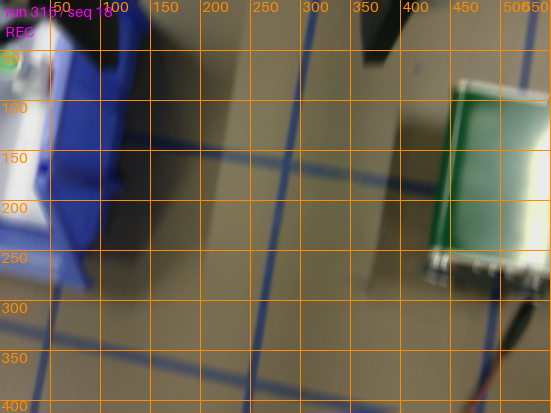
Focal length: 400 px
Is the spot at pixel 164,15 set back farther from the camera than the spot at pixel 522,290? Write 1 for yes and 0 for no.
1
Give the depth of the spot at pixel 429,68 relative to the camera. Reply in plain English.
436 millimetres or so.
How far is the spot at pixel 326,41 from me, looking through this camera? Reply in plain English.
The depth is 449 millimetres.
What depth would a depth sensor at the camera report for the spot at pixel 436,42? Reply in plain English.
It's roughly 438 millimetres from the lens.
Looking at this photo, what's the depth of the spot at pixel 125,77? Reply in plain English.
Somewhere near 444 millimetres.
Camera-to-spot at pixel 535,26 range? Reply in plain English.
Its depth is about 431 millimetres.
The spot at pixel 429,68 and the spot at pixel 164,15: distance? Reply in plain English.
Close to 309 millimetres.
